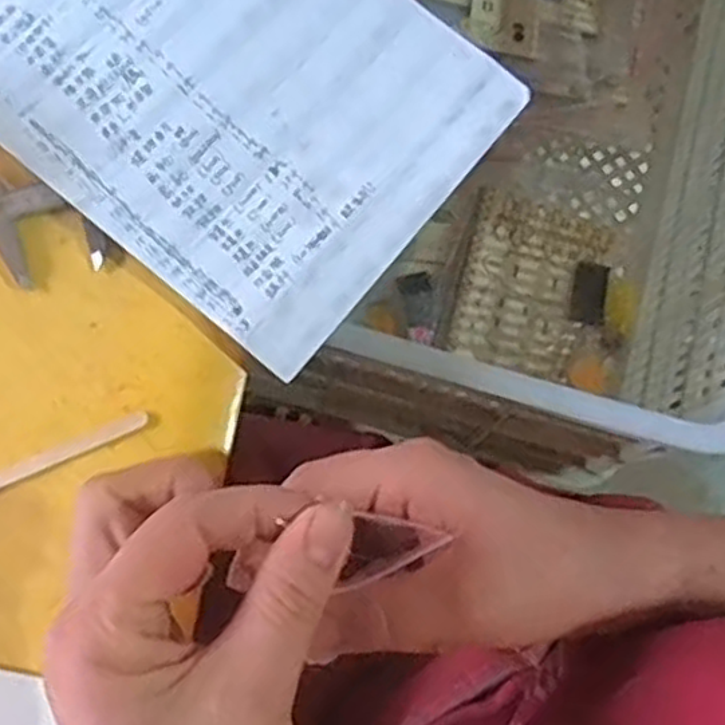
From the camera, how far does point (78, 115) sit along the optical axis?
435 millimetres

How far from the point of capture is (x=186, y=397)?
1.393 ft

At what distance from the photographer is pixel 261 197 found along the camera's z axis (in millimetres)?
436

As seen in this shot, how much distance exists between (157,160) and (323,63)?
0.10 m

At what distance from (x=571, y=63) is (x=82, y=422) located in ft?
2.05

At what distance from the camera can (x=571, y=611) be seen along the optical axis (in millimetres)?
306

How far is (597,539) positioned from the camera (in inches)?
12.38

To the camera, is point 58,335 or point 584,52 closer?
point 58,335

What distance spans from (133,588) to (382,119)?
0.934 ft

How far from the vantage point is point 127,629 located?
248 mm

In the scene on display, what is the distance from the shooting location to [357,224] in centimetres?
43.6

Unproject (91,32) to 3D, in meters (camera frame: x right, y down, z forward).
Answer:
(-0.142, -0.174, 0.445)

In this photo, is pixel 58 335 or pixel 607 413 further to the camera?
pixel 607 413

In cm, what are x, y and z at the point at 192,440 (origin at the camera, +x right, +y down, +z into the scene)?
(-8.2, 3.6, 42.2)

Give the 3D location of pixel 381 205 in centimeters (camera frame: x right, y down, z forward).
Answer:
(1.0, -8.2, 43.8)

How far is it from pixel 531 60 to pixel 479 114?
16.56 inches

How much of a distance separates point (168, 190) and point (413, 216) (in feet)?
0.41

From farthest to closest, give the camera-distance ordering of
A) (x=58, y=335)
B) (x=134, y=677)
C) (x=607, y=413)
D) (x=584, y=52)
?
(x=584, y=52) → (x=607, y=413) → (x=58, y=335) → (x=134, y=677)

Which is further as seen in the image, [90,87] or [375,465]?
[90,87]

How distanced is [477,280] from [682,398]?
0.24 meters

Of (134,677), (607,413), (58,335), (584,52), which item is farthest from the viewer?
(584,52)

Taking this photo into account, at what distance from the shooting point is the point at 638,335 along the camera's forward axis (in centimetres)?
80.4

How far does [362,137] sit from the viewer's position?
44.4 cm
